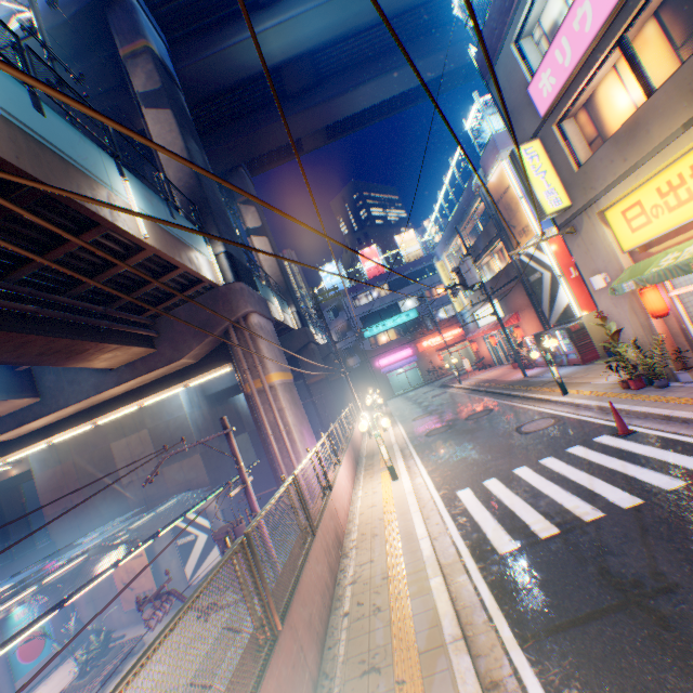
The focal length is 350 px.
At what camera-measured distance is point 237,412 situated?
3309cm

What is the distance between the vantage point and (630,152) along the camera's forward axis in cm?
849

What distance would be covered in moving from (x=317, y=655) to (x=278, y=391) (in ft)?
34.3

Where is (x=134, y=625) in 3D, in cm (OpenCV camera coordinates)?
(-1422, 1873, 2328)

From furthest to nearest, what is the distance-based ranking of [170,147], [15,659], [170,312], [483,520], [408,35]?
[408,35] > [15,659] > [170,147] > [170,312] > [483,520]

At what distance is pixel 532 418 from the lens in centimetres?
1269

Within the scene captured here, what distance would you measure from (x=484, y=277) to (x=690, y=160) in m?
21.9

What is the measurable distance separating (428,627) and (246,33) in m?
27.8

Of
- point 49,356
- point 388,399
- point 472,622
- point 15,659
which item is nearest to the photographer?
point 472,622

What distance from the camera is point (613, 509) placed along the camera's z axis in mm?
5898

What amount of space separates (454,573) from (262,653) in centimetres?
363

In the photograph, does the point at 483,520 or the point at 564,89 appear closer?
the point at 483,520

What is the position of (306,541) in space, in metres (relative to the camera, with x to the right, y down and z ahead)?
(-0.73, 3.61, 6.41)

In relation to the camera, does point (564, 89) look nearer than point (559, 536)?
No

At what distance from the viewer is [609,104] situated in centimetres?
921

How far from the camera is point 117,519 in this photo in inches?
899

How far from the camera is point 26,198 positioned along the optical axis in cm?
696

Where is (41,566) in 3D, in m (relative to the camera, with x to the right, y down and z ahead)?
(-13.69, 9.90, 15.56)

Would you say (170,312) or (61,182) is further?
(170,312)

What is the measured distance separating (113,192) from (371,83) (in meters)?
25.4

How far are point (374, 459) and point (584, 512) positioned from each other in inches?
386

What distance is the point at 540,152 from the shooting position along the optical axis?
11281 mm

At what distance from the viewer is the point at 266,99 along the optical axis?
86.7 feet
